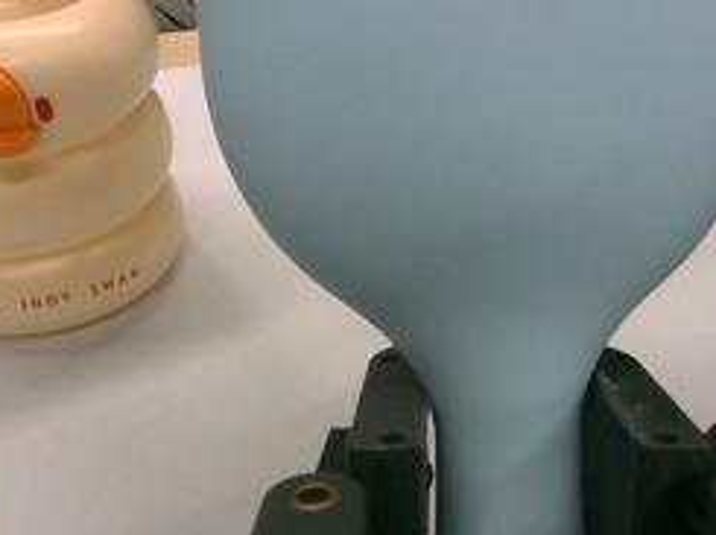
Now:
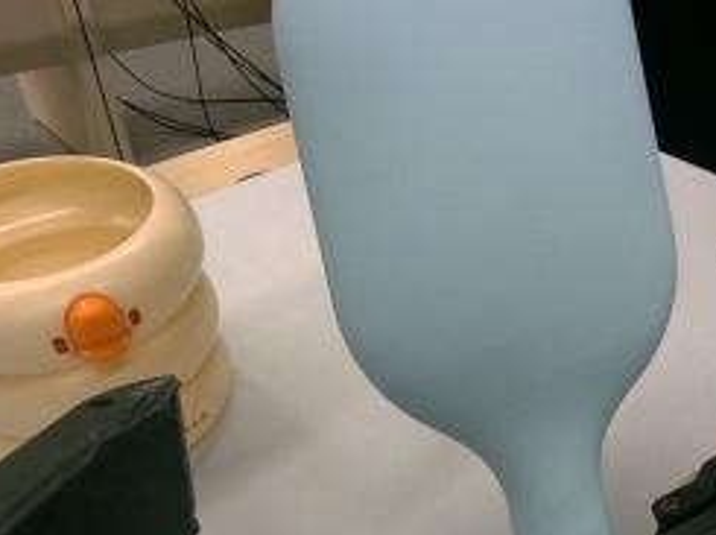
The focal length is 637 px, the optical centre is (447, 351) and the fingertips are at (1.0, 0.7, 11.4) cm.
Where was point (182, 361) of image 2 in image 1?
[114, 196]
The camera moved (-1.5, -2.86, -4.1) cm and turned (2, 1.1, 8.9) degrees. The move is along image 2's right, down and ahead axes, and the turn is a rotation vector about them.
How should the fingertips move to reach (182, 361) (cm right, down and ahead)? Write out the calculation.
In image 1: (114, 196)
Lens distortion: small
Corrected for the turn = (114, 196) rotated by (-2, -1.1, -8.9) degrees = (82, 272)
Disparity in x = 82 - 182 = -100 px
Pixels from centre = 82 - 447 = -365 px
Depth = (focal length · move right - pixels from centre · move ahead) / disparity = (637 · (-1.5) - (-365) · (-4.1)) / (-100) = (-955.5 - 1496.5) / (-100) = -2452 / (-100) = 24.5 cm
Right of the camera = (x - centre x) · depth / focal length = (182 - 447) · 24.5 / 637 = -10.2 cm
Down from the camera = (y - centre y) · depth / focal length = (361 - 351) · 24.5 / 637 = 0.4 cm
From the fingertips = (right, down, depth) - fingertips = (-10.2, 0.4, 24.5) - (1.0, 0.7, 11.4) = (-11.2, -0.3, 13.1) cm
Would closing now pinch that exact spot? no
